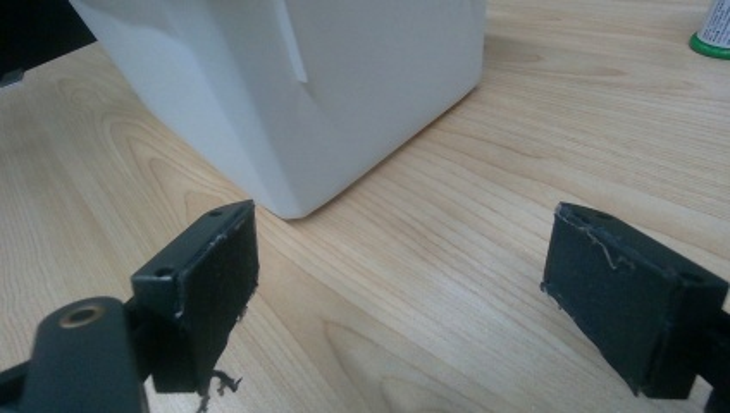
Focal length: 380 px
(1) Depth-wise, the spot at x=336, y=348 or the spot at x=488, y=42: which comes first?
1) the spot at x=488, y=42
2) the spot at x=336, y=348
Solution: 2) the spot at x=336, y=348
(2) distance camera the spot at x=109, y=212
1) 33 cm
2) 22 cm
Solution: 2) 22 cm
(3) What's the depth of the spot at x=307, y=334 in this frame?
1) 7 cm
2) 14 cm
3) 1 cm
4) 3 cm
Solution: 2) 14 cm
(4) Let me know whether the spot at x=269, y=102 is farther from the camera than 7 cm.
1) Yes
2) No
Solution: 1) Yes
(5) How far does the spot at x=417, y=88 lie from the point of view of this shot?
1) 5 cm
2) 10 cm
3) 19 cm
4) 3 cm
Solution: 3) 19 cm
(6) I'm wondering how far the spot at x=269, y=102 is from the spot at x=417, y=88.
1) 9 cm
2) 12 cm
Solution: 1) 9 cm
